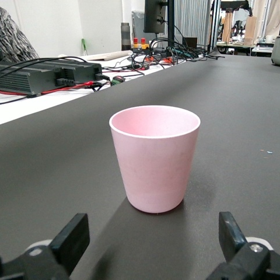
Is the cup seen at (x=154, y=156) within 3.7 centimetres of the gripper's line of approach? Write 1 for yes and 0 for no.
0

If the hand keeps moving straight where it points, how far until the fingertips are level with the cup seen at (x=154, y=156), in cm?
roughly 0.9 centimetres

